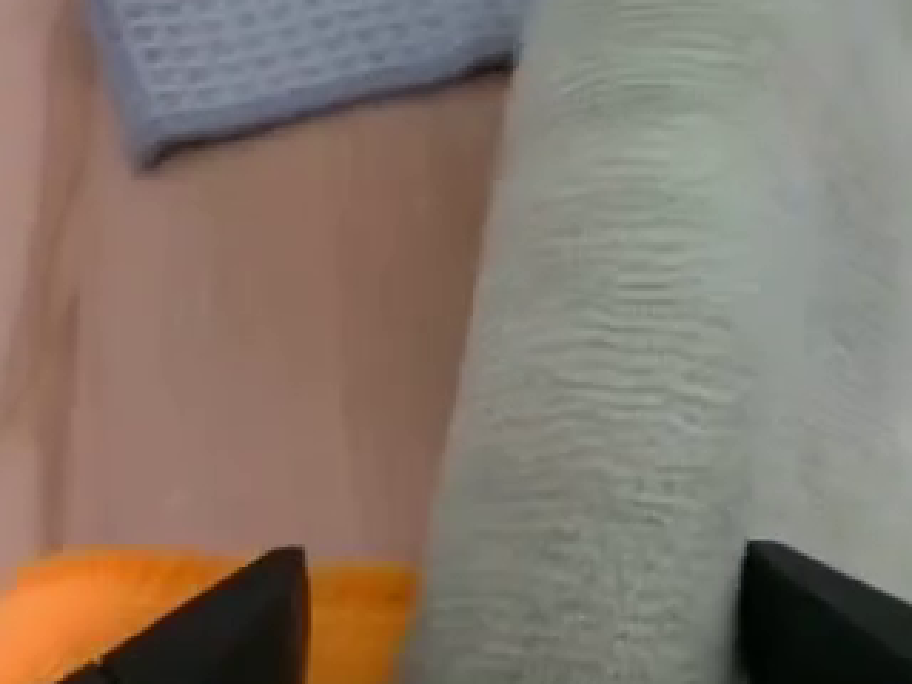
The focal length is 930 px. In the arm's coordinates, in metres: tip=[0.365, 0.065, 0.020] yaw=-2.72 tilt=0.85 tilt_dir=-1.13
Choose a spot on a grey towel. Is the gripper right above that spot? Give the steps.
Grey towel: at (277, 9)
Where the gripper would land: (521, 581)
Gap right in the image ≈ -0.045 m
Gap up in the image ≈ 0.135 m
Image right, in the arm's axes = (cos(yaw), sin(yaw)) = (cos(-2.72), sin(-2.72)) = (-0.912, -0.409)
Image up, in the arm's axes = (-sin(yaw), cos(yaw)) = (0.409, -0.912)
Move = gap right × image right + gap up × image up = -0.045 × (-0.912, -0.409) + 0.135 × (0.409, -0.912) = (0.096, -0.105) m
Target = tip + move = (0.365, 0.065) + (0.096, -0.105) = (0.461, -0.040) m
Length of the move = √(0.096² + (-0.105)²) = 0.142 m
Lined up (within 0.02 m)? 0.142 ≥ 0.02, so no
